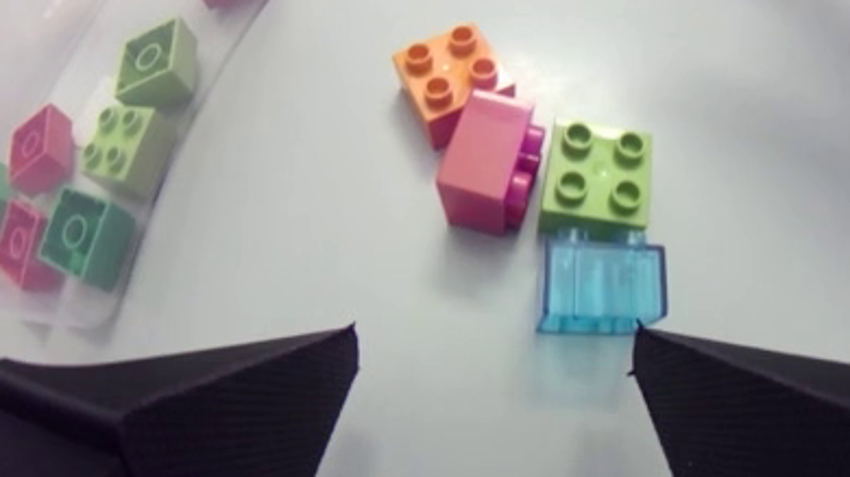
The real width of the green brick at (593, 201) is roughly three centimetres.
distance from the orange duplo brick at (443, 64) to the green brick at (593, 201) is roughly seven centimetres
In this image, the depth of the orange duplo brick at (443, 64) is roughly sixteen centimetres.
